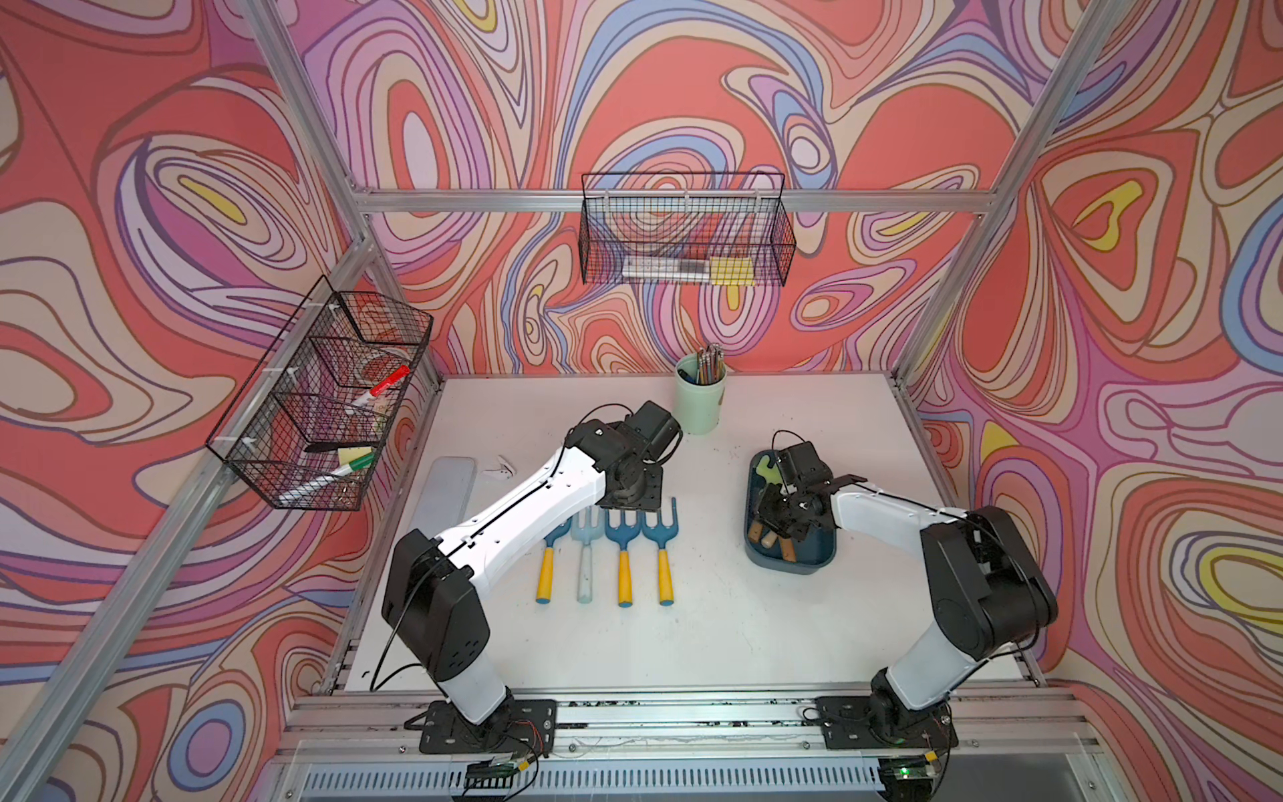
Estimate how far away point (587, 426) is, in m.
0.584
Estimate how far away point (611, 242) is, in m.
1.011
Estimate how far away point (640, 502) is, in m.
0.724
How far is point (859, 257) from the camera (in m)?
1.039
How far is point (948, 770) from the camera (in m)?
0.694
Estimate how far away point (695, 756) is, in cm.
73.2
